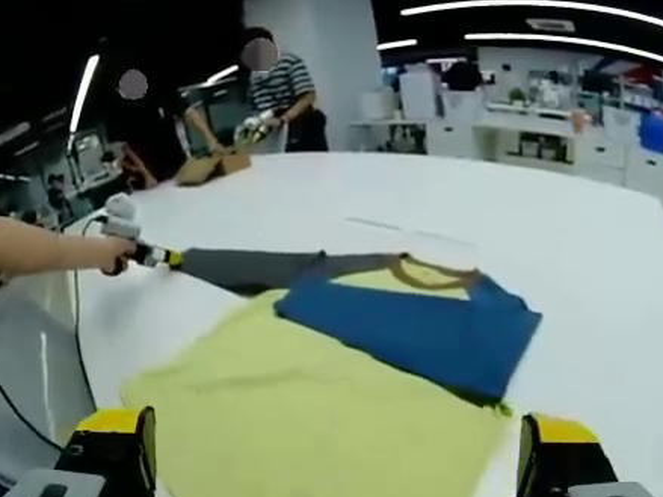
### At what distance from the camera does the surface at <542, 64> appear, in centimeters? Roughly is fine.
The surface at <542, 64> sits 372 cm from the camera.

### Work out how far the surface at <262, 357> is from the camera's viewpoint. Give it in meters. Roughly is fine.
From the viewpoint of this photo, the surface at <262, 357> is 0.35 m away.

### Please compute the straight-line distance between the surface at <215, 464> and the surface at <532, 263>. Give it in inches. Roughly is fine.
The distance from the surface at <215, 464> to the surface at <532, 263> is 19 in.

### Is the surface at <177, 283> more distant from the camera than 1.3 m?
No.

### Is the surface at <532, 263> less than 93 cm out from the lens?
Yes.

